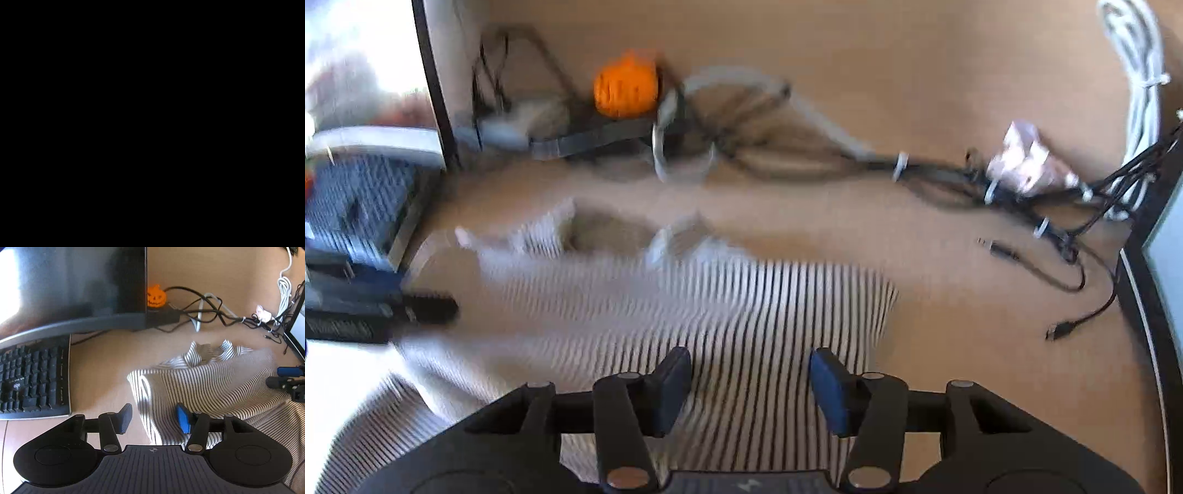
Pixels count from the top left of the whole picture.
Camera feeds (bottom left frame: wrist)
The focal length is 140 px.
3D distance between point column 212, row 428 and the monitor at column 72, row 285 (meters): 0.18
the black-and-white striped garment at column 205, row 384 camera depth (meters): 0.17
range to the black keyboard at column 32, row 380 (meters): 0.16
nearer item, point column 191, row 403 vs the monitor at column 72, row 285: monitor at column 72, row 285
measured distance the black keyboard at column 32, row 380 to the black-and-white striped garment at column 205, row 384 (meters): 0.25
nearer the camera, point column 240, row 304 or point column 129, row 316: point column 129, row 316
